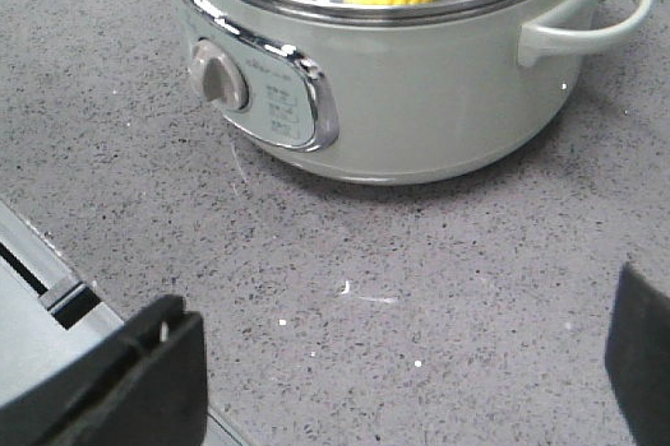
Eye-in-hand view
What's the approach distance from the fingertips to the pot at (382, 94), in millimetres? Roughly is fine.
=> 194 mm
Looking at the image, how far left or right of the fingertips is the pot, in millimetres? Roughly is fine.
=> Left by 8 mm
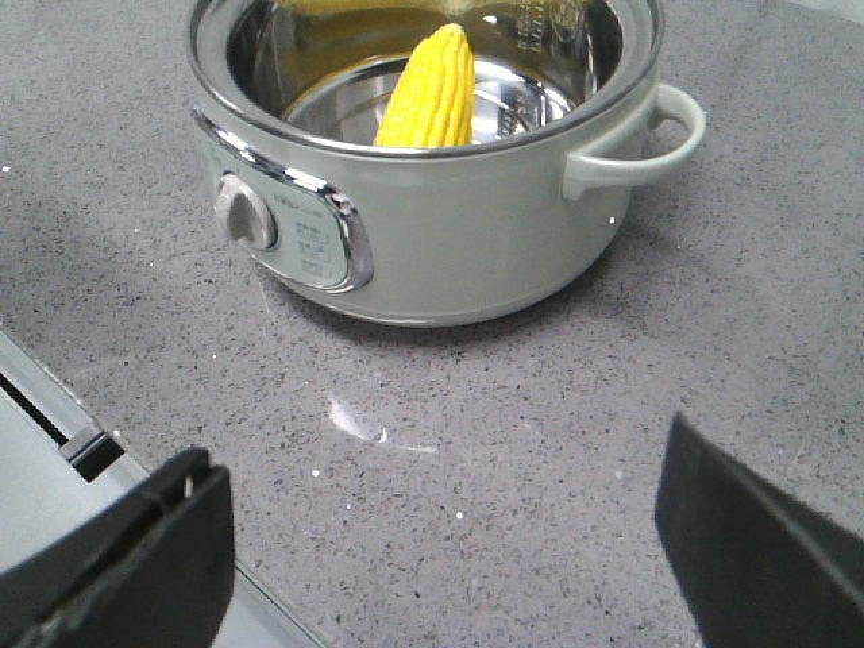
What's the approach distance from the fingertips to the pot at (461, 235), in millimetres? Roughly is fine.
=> 196 mm
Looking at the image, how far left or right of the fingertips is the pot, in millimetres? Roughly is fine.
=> Right by 11 mm
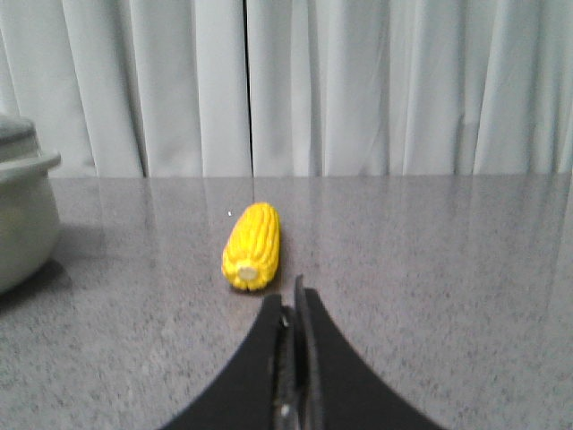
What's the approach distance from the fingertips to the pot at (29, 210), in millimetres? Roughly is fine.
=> 267 mm
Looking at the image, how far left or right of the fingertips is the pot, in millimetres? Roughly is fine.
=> Left by 230 mm
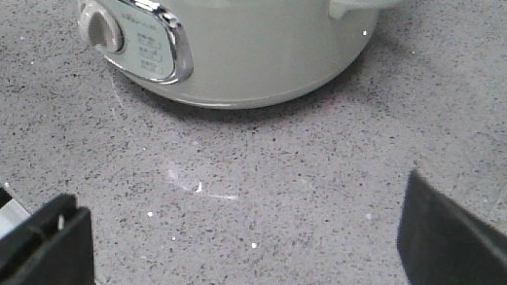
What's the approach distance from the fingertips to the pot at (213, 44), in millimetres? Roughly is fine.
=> 194 mm
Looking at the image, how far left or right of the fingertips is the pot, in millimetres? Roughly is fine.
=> Left by 17 mm
